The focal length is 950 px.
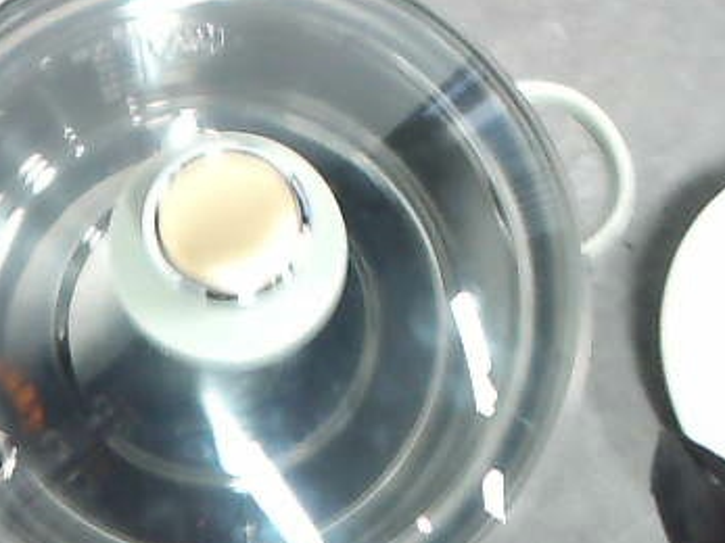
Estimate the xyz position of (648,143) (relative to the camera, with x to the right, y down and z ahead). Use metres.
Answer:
(0.148, -0.067, 0.496)

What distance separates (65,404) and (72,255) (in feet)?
0.20

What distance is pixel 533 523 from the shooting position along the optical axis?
17.43 inches

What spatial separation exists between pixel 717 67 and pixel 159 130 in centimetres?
30.3

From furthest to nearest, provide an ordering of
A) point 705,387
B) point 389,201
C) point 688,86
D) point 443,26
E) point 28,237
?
point 688,86 → point 705,387 → point 389,201 → point 28,237 → point 443,26

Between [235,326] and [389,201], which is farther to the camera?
[389,201]

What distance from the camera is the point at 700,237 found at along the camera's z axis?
47.5cm

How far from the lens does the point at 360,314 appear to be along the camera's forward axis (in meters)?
0.42

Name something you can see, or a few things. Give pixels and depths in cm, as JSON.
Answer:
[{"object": "green knob", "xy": [237, 230], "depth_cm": 25.5}]

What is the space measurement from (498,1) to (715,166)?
14.2cm

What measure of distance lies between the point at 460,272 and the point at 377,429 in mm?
75

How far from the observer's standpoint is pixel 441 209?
1.306 feet

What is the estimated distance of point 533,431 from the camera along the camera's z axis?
315 mm

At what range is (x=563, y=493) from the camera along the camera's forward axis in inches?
17.63

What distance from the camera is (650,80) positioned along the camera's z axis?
1.654ft

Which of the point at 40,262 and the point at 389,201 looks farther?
the point at 389,201

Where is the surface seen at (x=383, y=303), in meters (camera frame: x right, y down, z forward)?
(0.009, 0.014, 0.422)

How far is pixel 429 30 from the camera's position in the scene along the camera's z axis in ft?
1.11
